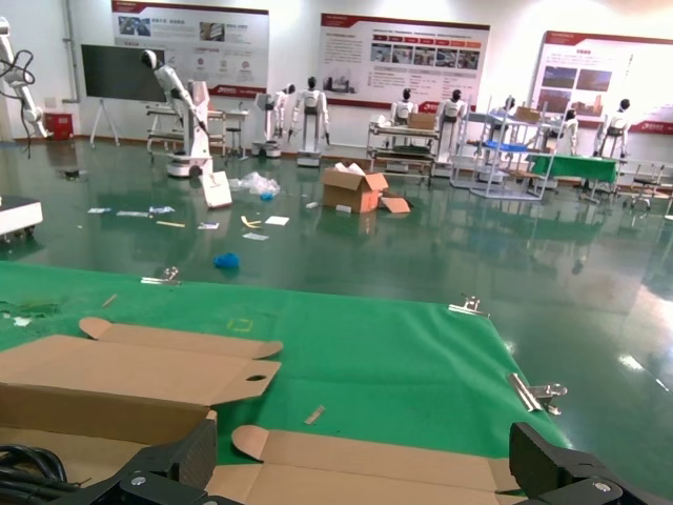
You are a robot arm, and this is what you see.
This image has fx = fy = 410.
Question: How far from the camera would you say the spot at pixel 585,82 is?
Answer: Approx. 589 cm

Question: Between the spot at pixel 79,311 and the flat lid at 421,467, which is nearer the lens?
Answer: The flat lid at 421,467

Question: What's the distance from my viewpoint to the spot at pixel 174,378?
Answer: Approx. 47 cm

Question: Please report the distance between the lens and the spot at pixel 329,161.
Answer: Approx. 658 cm

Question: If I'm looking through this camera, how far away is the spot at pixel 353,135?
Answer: Approx. 658 cm

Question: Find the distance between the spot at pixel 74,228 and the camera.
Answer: Approx. 319 cm

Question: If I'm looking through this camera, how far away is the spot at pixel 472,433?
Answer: Approx. 48 cm

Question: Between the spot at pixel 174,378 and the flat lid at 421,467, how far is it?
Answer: Approx. 29 cm

